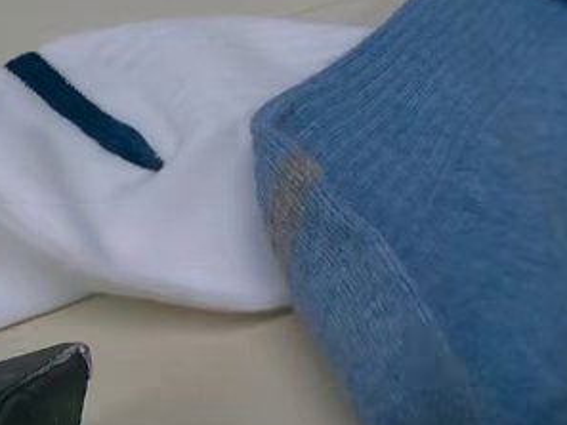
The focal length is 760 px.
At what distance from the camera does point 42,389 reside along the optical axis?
0.273 feet

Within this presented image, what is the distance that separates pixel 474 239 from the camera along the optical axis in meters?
0.142

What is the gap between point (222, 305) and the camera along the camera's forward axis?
0.448ft

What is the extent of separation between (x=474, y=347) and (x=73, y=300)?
7.5 cm

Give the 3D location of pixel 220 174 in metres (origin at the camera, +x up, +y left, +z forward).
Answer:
(0.007, 0.013, 0.153)

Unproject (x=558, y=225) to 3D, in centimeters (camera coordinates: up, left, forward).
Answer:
(-0.3, -5.4, 14.7)

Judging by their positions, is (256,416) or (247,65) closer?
(256,416)

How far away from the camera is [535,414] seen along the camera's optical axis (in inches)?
4.56

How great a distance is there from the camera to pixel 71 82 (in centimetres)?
16.9

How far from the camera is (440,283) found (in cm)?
13.5

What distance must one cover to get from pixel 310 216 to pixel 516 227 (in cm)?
4.7

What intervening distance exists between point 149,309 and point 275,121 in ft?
0.145

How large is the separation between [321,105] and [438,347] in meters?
0.071

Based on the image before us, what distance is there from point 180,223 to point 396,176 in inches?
1.70

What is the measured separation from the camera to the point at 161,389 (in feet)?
0.427

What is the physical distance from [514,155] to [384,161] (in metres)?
0.029

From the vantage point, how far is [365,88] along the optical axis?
17.0cm

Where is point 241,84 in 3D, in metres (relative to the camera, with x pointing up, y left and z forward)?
(0.028, 0.009, 0.169)

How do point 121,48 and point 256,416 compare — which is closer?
point 256,416

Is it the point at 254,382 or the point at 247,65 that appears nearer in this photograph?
the point at 254,382

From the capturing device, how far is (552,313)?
0.131 m
